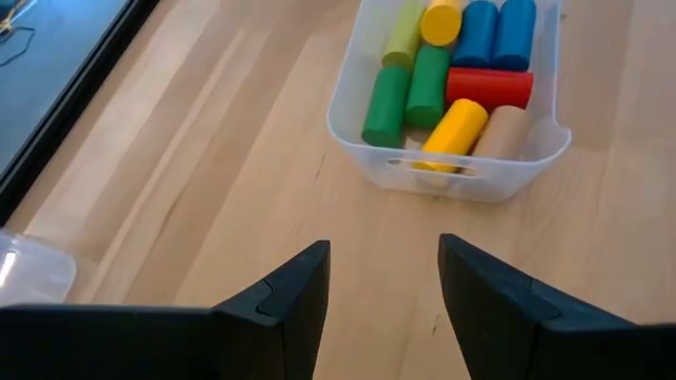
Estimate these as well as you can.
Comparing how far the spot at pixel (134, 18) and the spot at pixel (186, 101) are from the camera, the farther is the spot at pixel (134, 18).
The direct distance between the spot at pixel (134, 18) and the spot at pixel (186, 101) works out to 7 inches.
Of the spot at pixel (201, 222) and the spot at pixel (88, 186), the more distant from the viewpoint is the spot at pixel (88, 186).
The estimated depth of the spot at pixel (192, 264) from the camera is 12 inches.
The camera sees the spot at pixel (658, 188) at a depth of 9 inches.
